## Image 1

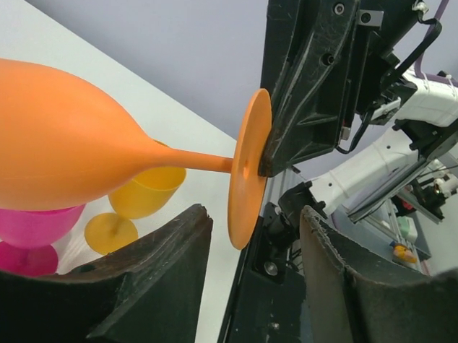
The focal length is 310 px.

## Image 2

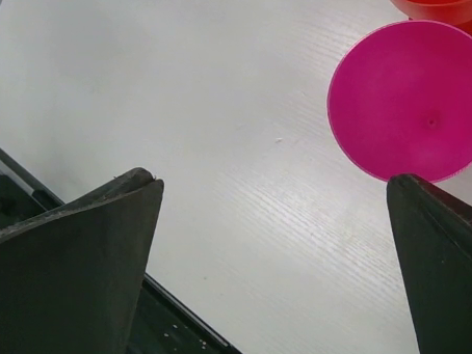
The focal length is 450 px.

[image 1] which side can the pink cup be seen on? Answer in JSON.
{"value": "left"}

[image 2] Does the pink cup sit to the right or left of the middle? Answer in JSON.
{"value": "right"}

